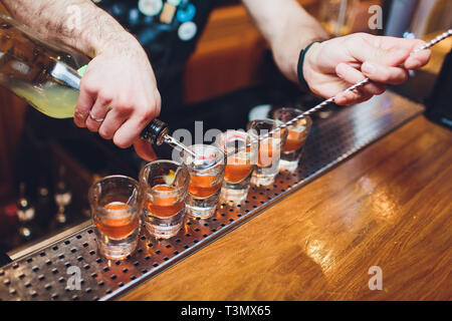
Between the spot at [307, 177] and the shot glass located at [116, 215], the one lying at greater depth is the spot at [307, 177].
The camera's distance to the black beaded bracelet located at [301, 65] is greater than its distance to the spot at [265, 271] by 16.1cm.
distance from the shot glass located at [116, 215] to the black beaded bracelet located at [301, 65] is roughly 30.8cm
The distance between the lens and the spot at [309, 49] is 68.8cm.
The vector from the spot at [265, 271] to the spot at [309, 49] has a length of 28.2cm.
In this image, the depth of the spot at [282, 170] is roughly 66.7cm.
